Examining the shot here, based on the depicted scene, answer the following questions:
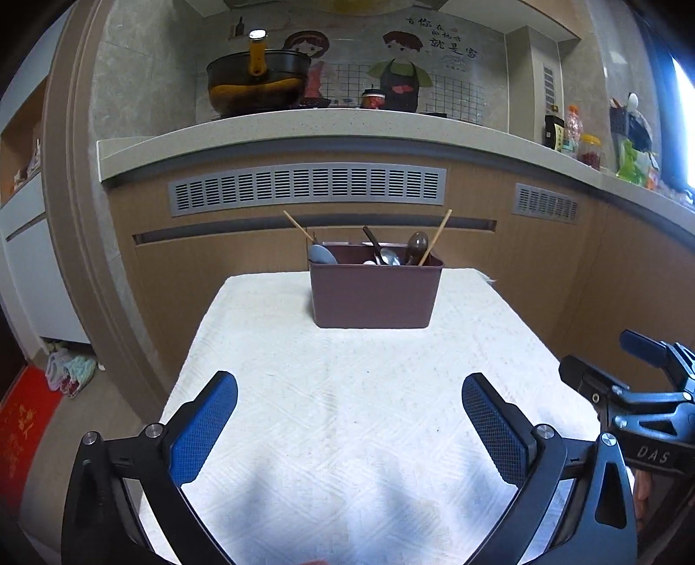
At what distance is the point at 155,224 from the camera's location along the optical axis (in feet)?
1.578

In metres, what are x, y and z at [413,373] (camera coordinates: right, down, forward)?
(0.082, 0.100, 0.321)

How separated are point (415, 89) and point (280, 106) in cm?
61.2

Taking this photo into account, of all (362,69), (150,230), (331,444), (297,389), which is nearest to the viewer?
(331,444)

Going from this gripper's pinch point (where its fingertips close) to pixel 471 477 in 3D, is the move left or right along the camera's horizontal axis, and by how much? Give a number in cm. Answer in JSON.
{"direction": "right", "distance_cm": 11.7}

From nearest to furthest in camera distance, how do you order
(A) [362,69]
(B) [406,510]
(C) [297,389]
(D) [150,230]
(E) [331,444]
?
(B) [406,510] → (E) [331,444] → (C) [297,389] → (D) [150,230] → (A) [362,69]

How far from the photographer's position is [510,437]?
6.6 cm

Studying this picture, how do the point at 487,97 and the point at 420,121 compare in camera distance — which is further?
the point at 487,97

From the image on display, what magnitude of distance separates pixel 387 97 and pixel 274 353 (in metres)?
1.023

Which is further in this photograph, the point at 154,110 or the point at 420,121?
the point at 154,110

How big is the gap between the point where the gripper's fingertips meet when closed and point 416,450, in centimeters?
16.8

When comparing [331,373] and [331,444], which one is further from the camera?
[331,373]

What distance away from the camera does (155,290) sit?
0.561 meters

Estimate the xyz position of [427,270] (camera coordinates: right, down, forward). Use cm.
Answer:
(10.8, -3.3, 35.3)

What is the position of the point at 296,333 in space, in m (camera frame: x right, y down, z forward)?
(-0.076, 0.058, 0.386)

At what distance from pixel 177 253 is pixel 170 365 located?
39.6cm

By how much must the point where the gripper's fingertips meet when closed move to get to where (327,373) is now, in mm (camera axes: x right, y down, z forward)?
(-25, 63, 189)

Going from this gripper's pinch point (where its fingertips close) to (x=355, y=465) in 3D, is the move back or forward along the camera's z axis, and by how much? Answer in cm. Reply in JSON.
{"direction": "forward", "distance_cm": 8.4}

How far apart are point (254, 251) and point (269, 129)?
0.841ft

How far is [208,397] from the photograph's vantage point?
86mm

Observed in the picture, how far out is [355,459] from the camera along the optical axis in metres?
0.221

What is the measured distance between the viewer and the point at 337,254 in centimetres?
41.7

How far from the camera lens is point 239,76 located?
0.456 meters

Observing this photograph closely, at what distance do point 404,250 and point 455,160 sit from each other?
257mm

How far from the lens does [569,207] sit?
1.763ft

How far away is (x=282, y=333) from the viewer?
38.5 cm

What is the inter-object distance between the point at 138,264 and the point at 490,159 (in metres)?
0.873
